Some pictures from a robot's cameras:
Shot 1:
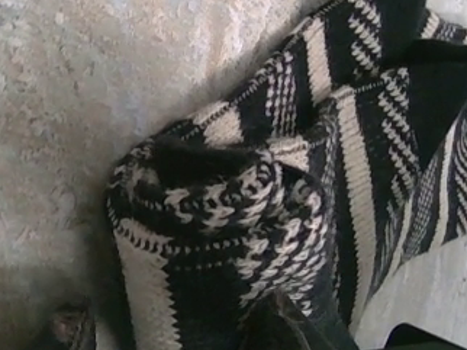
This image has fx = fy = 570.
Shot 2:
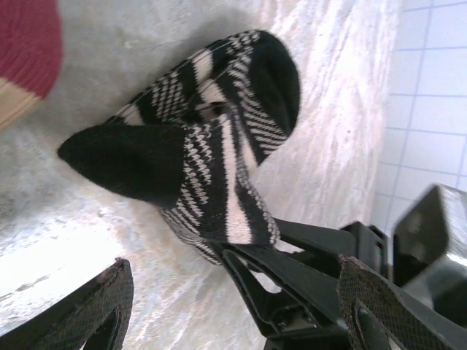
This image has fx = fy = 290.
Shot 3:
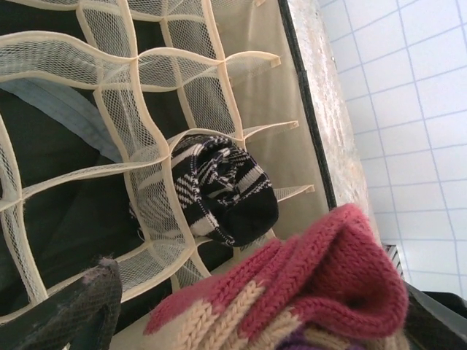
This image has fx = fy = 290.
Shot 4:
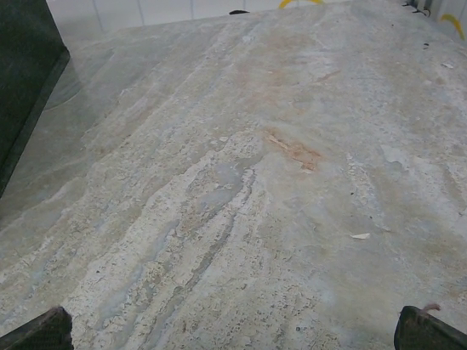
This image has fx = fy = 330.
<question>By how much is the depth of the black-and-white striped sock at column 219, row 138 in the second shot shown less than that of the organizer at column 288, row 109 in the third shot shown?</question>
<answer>18.1 cm</answer>
